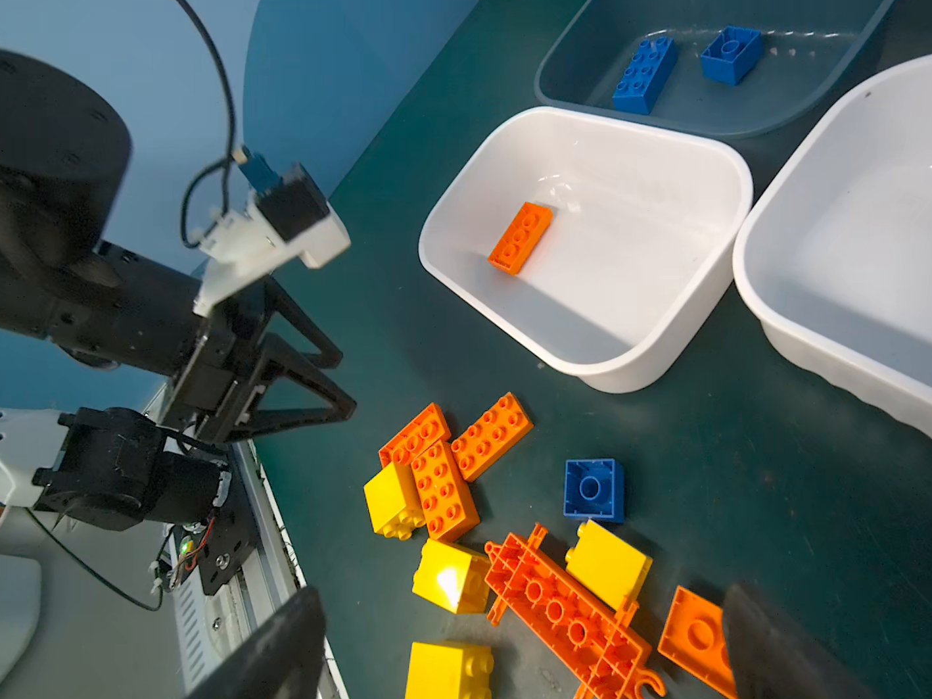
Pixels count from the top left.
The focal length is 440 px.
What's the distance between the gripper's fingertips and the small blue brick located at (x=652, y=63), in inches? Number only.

17.2

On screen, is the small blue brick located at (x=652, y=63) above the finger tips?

yes

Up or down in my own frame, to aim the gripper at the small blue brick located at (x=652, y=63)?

up

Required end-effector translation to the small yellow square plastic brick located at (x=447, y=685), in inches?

left 1.4, down 7.3 and forward 3.3

